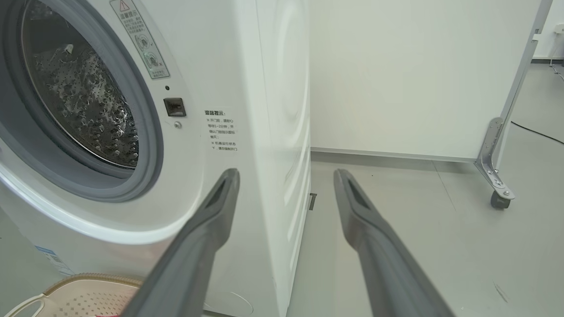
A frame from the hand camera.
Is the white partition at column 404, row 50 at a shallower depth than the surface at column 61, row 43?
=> No
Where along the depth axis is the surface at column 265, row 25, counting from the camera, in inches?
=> Approximately 10.0 inches
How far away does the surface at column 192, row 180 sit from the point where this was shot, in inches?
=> Approximately 12.7 inches
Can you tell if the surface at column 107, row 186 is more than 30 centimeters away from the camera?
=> Yes
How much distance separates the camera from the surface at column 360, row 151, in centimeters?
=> Approximately 93.8 centimeters
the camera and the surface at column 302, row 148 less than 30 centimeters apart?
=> No
